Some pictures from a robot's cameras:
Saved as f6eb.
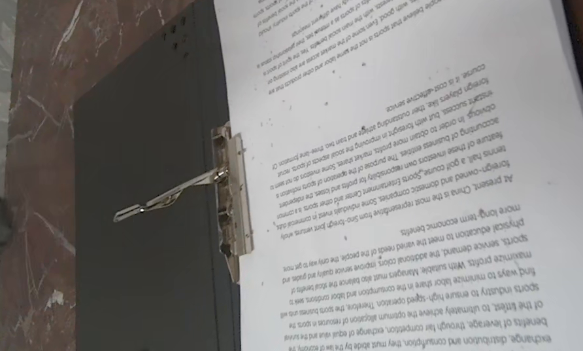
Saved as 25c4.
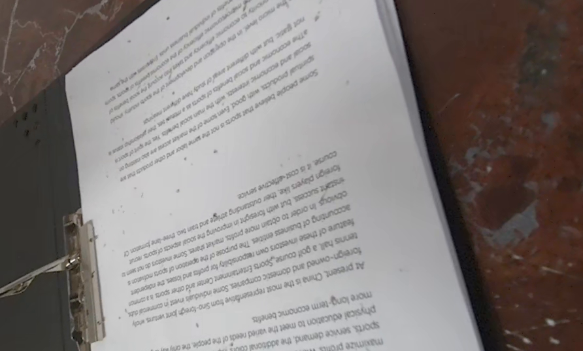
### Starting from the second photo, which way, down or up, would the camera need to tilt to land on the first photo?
down

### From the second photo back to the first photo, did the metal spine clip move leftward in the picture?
no

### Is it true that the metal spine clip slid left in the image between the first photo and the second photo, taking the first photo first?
yes

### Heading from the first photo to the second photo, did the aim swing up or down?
up

